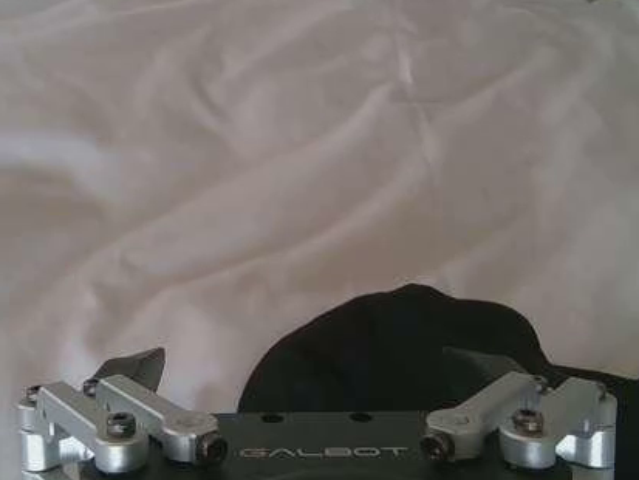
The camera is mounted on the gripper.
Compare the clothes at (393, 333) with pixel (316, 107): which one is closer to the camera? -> The clothes at (393, 333).
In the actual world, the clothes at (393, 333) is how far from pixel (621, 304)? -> 20.0 cm.
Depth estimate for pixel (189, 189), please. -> 33.5 cm.
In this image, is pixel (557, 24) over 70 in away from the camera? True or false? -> False.
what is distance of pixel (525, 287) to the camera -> 36.2 cm.
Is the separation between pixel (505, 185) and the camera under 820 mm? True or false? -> True.
